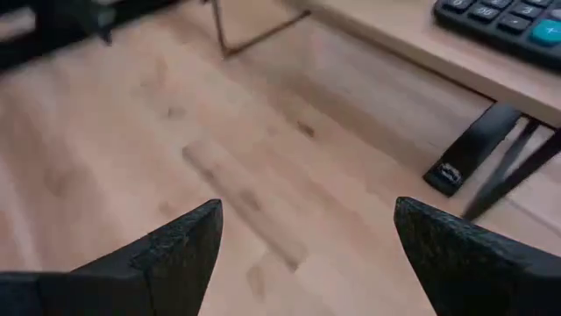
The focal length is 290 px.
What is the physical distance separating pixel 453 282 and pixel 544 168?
35.5 centimetres

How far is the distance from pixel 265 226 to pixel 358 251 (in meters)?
0.09

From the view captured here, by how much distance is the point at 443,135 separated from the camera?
0.36 m

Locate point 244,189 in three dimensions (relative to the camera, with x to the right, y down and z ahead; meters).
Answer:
(-0.043, 0.034, 0.318)

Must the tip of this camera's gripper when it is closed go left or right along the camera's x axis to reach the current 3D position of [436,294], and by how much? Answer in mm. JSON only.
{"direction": "right", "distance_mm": 35}

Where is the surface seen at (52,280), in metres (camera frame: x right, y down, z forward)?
(-0.030, 0.016, 0.036)

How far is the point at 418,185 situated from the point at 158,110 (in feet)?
1.16

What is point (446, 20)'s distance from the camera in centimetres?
22.3

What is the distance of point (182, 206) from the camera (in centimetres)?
30.6

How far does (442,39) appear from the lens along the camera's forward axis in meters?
0.23

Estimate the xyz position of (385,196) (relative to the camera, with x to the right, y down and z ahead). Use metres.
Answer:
(0.111, 0.040, 0.307)

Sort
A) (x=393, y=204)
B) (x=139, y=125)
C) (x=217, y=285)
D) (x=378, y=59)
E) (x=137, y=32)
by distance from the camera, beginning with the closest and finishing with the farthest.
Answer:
(x=217, y=285), (x=393, y=204), (x=139, y=125), (x=378, y=59), (x=137, y=32)

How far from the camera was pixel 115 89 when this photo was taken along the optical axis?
436 millimetres

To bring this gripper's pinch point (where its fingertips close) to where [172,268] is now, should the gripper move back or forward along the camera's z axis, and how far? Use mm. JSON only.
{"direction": "back", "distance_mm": 42}

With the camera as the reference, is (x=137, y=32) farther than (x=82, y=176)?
Yes

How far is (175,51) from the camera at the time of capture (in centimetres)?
49.4

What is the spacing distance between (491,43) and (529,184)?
0.19m

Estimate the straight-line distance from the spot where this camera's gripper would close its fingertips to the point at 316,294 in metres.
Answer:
0.17

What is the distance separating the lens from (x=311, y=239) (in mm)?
279

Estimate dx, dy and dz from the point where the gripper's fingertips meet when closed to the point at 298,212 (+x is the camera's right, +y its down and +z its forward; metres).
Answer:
(0.006, 0.038, 0.188)

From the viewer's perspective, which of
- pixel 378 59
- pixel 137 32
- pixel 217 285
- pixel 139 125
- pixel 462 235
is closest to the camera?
pixel 462 235

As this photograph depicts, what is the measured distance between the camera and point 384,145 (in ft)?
1.15

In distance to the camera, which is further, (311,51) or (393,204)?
(311,51)

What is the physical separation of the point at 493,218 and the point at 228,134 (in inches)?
12.23

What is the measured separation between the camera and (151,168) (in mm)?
339

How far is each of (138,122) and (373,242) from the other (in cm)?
33.6

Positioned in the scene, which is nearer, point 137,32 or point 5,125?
point 5,125
